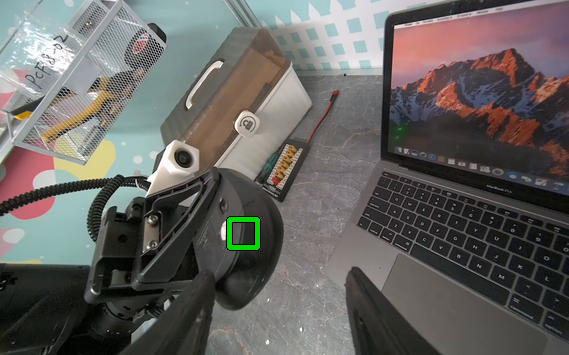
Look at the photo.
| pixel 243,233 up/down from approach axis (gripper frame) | up by 0.8 in |
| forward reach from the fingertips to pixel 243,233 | 0.4 in |
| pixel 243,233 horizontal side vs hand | left |
